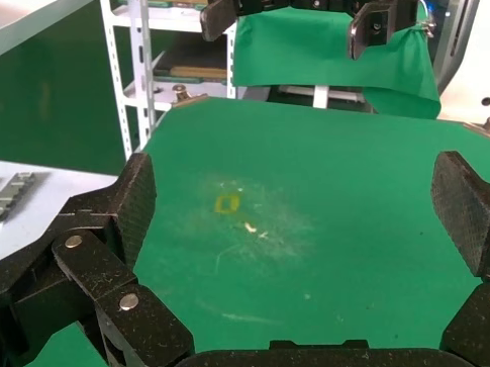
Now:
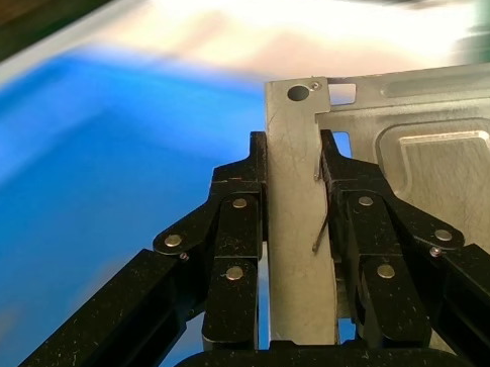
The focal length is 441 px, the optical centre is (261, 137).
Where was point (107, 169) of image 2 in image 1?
out of view
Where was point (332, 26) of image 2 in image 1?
out of view
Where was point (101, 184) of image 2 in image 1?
out of view
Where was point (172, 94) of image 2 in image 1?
out of view
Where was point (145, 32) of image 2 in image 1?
out of view
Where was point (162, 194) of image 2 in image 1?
out of view
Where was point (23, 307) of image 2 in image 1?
out of view
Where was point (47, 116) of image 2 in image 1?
out of view
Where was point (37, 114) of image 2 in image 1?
out of view
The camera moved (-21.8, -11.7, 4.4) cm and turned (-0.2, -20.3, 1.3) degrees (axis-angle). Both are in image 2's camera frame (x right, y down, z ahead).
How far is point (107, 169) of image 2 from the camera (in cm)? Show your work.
In image 1: out of view, so can't triangulate
Estimated depth ≈ 40.2 cm
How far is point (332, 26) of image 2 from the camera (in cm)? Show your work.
In image 1: out of view, so can't triangulate
Estimated depth ≈ 61.6 cm
